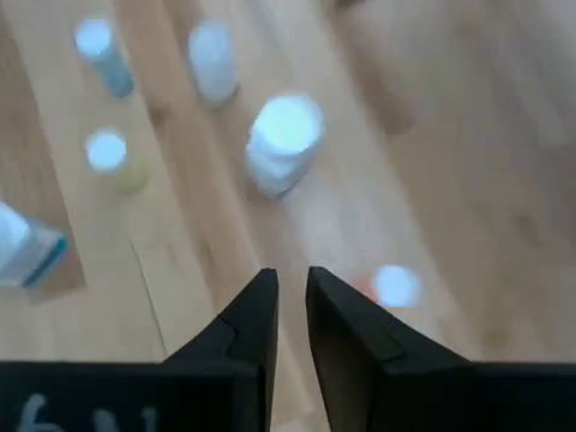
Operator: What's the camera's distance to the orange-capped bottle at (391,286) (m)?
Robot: About 0.250 metres.
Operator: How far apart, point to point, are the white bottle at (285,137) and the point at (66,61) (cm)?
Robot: I'd say 23.3 centimetres.
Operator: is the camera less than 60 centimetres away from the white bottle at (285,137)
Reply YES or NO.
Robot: YES.
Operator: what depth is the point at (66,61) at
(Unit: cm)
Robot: I'd say 33.1 centimetres.
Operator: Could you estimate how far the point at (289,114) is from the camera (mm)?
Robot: It's 245 millimetres away.
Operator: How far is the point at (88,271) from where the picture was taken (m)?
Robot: Roughly 0.294 metres.
